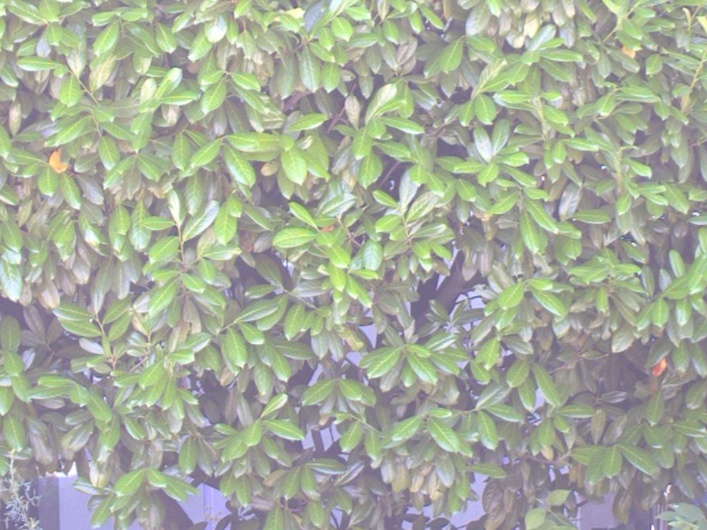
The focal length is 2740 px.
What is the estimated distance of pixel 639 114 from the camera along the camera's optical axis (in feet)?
22.4

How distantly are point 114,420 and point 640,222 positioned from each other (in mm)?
1409

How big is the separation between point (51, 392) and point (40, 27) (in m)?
0.98

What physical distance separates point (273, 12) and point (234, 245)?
0.60 meters

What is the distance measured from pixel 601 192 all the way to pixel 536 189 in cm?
27

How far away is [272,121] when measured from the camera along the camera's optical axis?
254 inches

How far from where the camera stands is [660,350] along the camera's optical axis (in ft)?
22.8

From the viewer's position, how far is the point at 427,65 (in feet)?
22.0

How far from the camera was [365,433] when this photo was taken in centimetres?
694

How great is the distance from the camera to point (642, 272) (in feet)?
23.1

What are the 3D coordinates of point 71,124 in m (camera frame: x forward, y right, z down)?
(6.66, -0.68, -0.34)

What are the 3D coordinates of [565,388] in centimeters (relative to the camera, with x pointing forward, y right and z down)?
(713, 55, 32)

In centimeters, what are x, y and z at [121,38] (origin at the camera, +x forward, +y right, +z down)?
(655, -55, -54)

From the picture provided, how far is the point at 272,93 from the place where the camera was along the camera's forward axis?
6.51m

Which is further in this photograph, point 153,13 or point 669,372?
point 669,372

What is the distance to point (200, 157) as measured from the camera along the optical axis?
657 centimetres

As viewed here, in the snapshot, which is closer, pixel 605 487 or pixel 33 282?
pixel 33 282

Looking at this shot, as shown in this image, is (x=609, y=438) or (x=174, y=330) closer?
(x=174, y=330)

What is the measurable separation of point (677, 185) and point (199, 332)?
4.26 feet

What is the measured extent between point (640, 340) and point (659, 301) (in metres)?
0.11

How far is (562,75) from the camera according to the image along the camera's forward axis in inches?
263
